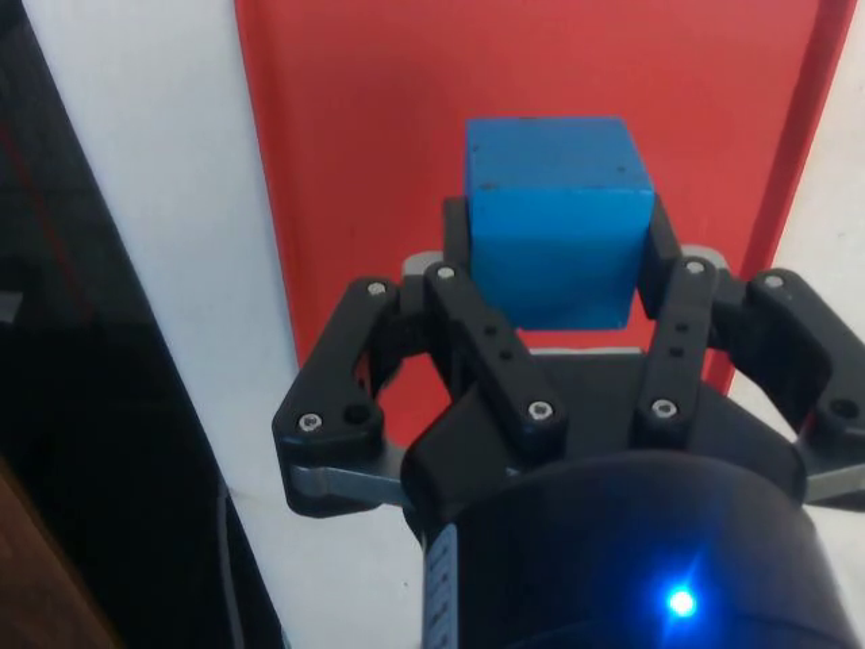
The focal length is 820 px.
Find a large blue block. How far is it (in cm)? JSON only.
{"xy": [553, 217], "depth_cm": 19.5}
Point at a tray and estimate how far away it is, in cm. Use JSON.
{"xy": [352, 122], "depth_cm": 40.0}
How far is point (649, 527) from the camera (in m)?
0.109
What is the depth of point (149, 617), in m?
1.310
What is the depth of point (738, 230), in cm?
43.3
